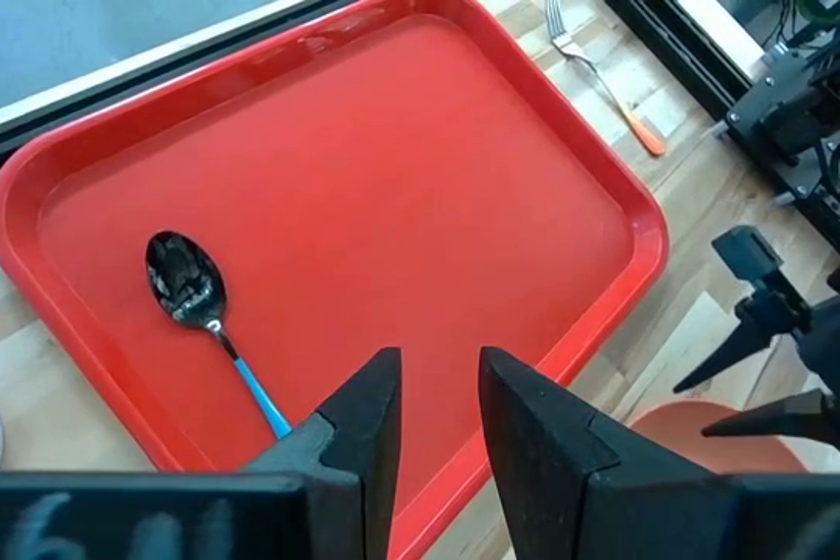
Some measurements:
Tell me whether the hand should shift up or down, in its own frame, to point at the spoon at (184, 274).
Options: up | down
down
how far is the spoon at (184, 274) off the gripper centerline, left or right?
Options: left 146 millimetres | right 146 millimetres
left 146 millimetres
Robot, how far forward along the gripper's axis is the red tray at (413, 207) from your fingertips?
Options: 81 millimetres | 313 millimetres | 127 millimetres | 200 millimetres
313 millimetres
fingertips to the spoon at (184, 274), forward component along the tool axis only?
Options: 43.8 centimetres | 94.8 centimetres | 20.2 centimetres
20.2 centimetres
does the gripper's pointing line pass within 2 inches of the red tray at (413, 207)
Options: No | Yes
Yes
